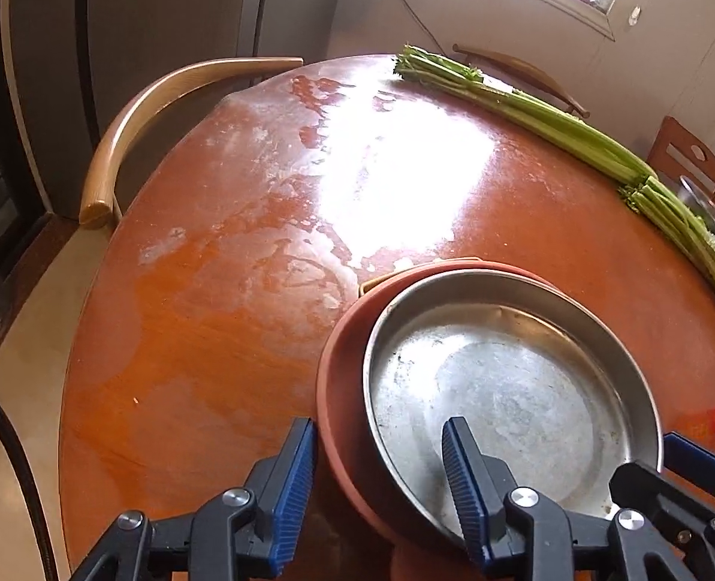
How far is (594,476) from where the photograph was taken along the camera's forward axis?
0.117 meters

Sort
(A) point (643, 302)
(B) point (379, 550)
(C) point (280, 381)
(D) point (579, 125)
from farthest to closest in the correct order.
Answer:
(D) point (579, 125) > (A) point (643, 302) > (C) point (280, 381) > (B) point (379, 550)

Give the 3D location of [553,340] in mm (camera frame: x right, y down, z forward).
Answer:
(97, 23, 163)

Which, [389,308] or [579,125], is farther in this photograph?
[579,125]

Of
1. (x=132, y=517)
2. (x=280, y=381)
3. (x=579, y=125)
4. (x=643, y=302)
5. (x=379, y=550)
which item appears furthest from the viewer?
(x=579, y=125)

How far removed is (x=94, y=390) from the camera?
0.129 m

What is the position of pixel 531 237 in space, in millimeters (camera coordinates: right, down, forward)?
(135, -44, 265)

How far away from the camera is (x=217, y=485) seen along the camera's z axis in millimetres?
120

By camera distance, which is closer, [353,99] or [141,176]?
[353,99]

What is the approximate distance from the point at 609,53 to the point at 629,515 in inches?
56.59

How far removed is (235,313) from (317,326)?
0.133 ft

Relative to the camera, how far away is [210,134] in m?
0.262

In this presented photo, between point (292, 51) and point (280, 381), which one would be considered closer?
point (280, 381)

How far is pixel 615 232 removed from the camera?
0.320 metres

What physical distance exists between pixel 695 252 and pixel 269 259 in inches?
20.97

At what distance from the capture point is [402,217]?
239 millimetres

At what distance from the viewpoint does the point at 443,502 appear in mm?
110

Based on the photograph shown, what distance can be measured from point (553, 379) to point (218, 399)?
0.150 meters

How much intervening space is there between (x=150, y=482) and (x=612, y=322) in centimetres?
30.3

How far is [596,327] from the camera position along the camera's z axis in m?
0.157

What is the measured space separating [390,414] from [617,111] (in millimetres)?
1460

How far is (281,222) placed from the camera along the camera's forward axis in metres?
0.213

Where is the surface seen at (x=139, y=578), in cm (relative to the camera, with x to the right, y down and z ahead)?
(-4.5, 5.4, 4.6)
